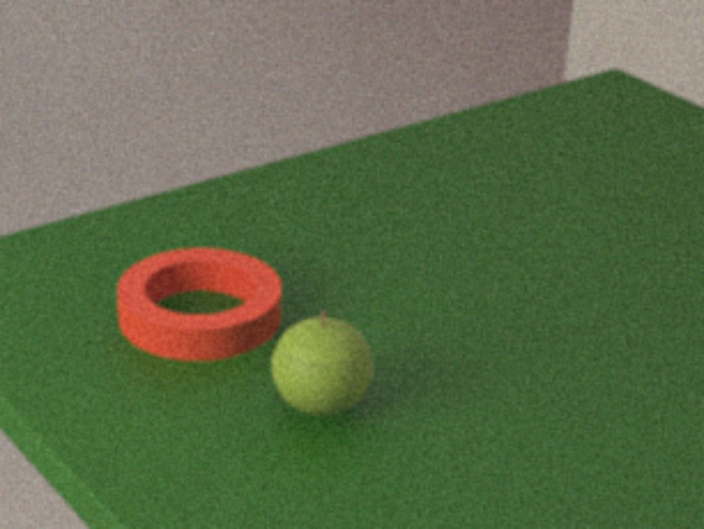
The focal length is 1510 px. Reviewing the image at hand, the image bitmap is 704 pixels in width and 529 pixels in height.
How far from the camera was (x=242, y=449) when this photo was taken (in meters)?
0.91

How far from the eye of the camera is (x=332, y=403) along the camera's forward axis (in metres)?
0.92

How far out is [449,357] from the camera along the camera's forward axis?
3.308 feet

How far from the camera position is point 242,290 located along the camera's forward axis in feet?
3.49

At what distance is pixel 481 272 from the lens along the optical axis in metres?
1.11

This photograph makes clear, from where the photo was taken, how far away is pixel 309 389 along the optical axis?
35.93 inches

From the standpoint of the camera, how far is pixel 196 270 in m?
1.07

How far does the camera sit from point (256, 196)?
1.21 meters

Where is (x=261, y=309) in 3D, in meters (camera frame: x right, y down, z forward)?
(-0.061, 0.030, 1.008)

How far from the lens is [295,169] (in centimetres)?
125.7
